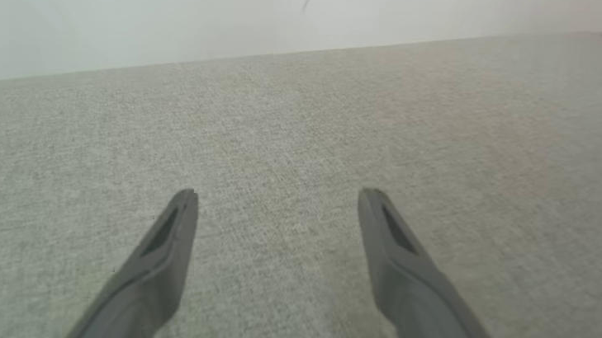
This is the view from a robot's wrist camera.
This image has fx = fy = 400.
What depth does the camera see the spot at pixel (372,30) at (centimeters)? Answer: Approximately 52.5 centimeters
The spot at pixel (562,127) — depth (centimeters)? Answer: Approximately 20.5 centimeters
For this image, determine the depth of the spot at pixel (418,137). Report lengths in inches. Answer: Approximately 7.3 inches
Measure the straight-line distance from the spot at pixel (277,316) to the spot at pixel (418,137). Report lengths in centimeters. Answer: Approximately 11.4 centimeters
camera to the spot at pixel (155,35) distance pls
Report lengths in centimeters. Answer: Approximately 42.2 centimeters
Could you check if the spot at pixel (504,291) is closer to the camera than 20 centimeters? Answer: Yes
